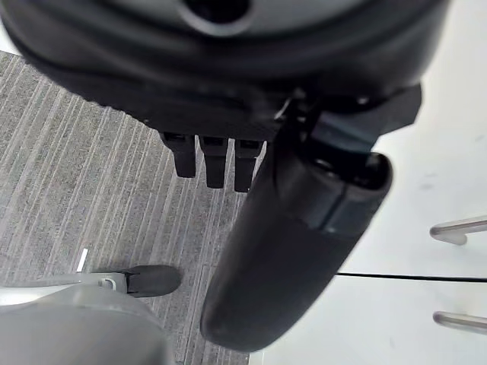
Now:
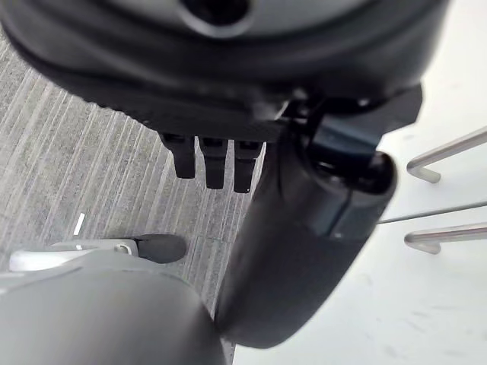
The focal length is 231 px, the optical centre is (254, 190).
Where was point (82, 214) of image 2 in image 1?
[85, 250]
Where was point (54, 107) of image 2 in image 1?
[54, 142]
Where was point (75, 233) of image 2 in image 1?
[78, 269]
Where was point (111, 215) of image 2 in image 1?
[114, 249]
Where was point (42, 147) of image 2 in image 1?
[43, 183]
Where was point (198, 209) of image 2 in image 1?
[202, 237]
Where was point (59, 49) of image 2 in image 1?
on the gripper
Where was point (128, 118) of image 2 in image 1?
[129, 147]
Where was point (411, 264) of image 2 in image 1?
[437, 339]
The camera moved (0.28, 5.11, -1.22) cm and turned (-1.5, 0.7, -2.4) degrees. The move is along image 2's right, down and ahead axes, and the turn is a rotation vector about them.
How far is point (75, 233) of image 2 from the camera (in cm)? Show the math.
In image 1: (78, 269)
Lens distortion: small
With the camera's turn undone = (78, 269) rotated by (1.5, -0.7, 2.4) degrees = (72, 256)
Disparity in y = 256 − 233 = 23 px
Pixels from centre = 256 − 190 = 66 px
Depth = (focal length × move down − pixels from centre × move ahead) / disparity = (231 × 5.11 − 66 × (-1.22)) / 23 = (1180.41 − (-80.52)) / 23 = 1260.93 / 23 = 54.8 cm
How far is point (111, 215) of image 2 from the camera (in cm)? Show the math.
In image 1: (114, 249)
Lens distortion: small
With the camera's turn undone = (114, 249) rotated by (1.5, -0.7, 2.4) degrees = (109, 237)
Disparity in y = 237 − 215 = 22 px
Pixels from centre = 237 − 190 = 47 px
Depth = (focal length × move down − pixels from centre × move ahead) / disparity = (231 × 5.11 − 47 × (-1.22)) / 22 = (1180.41 − (-57.34)) / 22 = 1237.75 / 22 = 56.3 cm
